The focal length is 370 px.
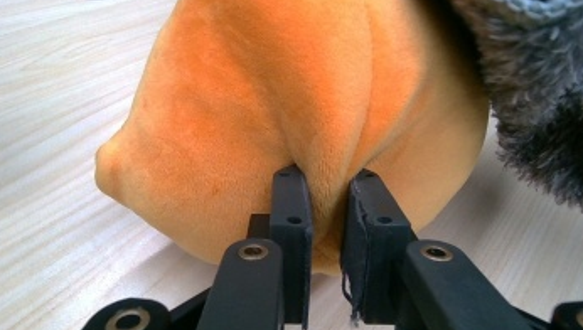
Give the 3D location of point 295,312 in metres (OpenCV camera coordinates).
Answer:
(0.001, 0.033, 0.080)

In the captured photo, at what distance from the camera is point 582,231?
19.6 centimetres

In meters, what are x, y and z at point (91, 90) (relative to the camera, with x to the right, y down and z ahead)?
(-0.126, -0.047, 0.232)

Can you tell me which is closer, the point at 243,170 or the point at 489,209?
the point at 243,170

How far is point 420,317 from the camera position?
6.7 cm

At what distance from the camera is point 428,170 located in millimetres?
125

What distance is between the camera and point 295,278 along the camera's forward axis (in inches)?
3.06

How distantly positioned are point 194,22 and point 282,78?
2.7 centimetres

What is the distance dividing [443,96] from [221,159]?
0.218 ft

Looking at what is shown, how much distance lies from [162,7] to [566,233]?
0.329 meters

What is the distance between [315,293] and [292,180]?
8.4 centimetres

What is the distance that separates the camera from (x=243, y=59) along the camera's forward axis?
0.308 feet

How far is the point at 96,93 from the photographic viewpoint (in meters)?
0.230

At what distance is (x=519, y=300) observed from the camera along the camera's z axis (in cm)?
16.5

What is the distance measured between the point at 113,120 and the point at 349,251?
179 millimetres

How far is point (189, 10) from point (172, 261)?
0.353 feet

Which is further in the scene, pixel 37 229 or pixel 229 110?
pixel 37 229

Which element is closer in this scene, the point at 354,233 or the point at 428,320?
the point at 428,320

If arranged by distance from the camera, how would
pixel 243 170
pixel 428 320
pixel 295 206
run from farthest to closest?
pixel 243 170 → pixel 295 206 → pixel 428 320

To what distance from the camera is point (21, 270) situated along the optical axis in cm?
15.0

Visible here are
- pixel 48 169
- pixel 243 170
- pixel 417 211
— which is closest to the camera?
pixel 243 170

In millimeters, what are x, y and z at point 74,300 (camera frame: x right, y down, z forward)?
(-87, 55, 145)

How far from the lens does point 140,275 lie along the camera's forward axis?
15.5 cm
